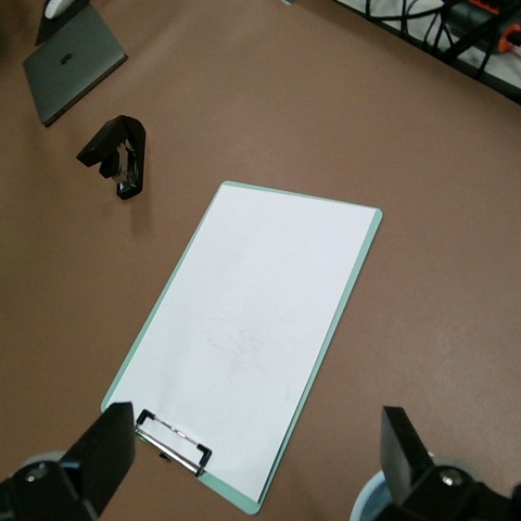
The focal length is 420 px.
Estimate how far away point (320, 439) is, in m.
0.359
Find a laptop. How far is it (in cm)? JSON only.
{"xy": [83, 53], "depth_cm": 86.9}
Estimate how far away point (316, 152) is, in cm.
50.4
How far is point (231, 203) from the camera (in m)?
0.520
